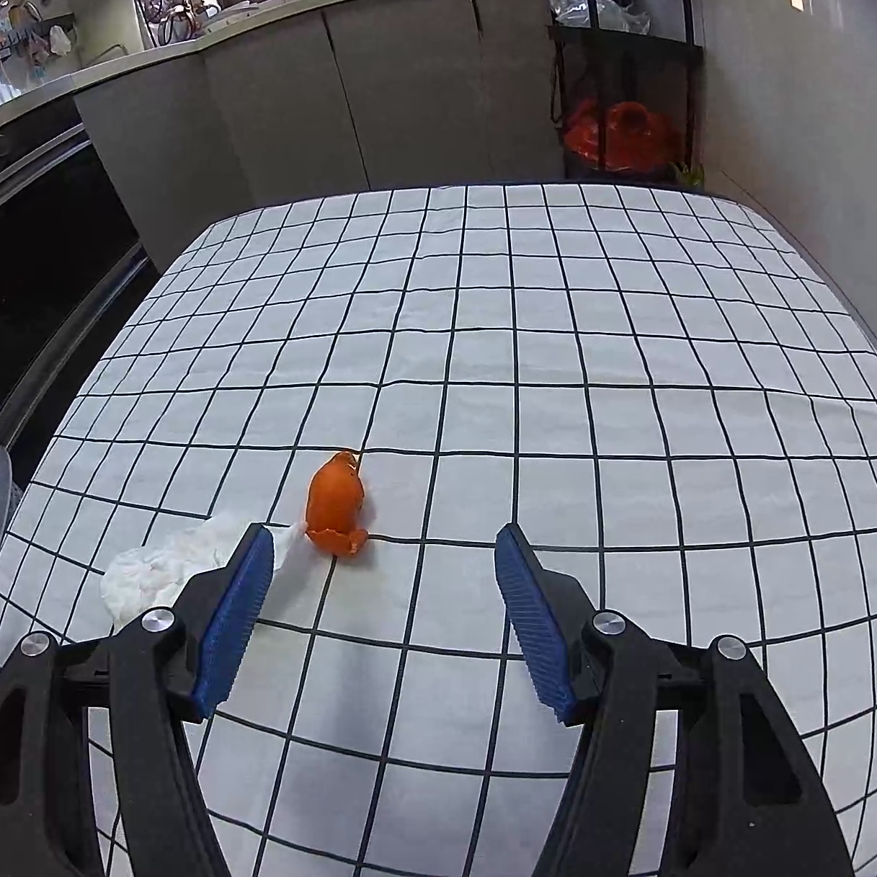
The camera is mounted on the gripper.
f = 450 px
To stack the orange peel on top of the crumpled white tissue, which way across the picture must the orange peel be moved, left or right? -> Left
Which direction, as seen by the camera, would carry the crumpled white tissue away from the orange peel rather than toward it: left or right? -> Left
